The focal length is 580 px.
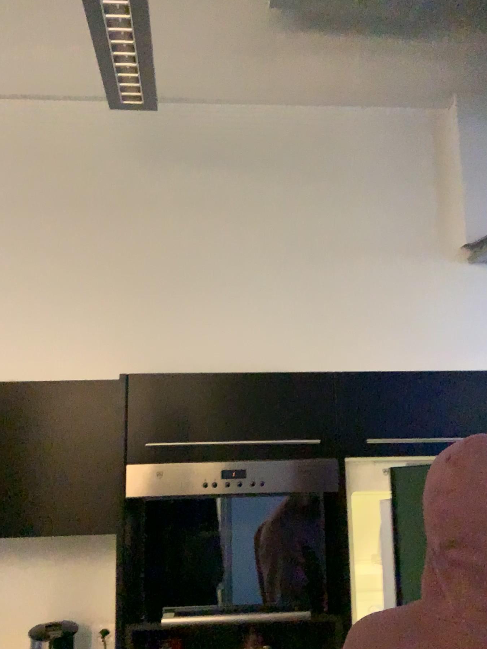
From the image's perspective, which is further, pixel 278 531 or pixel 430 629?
pixel 278 531

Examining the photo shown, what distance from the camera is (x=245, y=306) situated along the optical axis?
7.14 ft

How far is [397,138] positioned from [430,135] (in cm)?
14

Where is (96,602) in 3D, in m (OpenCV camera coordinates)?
(-0.50, 0.95, 1.99)

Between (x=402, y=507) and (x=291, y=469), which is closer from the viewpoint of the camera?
(x=402, y=507)

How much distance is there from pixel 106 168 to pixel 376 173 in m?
1.05

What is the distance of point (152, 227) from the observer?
218 centimetres

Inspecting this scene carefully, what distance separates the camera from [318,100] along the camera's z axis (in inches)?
91.5

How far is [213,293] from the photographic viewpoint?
2.17 meters

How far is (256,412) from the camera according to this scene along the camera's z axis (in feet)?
5.01

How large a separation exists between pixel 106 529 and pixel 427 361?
51.0 inches

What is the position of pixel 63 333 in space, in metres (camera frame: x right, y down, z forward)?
(-0.65, 0.03, 2.09)

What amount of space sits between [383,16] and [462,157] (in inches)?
24.2

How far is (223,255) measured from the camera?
7.22ft

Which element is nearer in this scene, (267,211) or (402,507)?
(402,507)

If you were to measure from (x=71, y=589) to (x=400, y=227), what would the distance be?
178 cm

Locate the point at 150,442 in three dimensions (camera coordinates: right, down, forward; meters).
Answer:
(-0.24, 0.30, 1.49)

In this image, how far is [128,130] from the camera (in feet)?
7.32

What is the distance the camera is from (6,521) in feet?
5.50

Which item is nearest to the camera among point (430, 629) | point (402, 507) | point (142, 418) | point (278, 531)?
point (430, 629)

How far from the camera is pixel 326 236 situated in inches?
88.7

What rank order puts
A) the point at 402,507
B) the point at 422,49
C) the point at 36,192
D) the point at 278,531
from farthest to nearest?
the point at 422,49 > the point at 36,192 > the point at 278,531 > the point at 402,507

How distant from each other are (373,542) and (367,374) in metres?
0.48
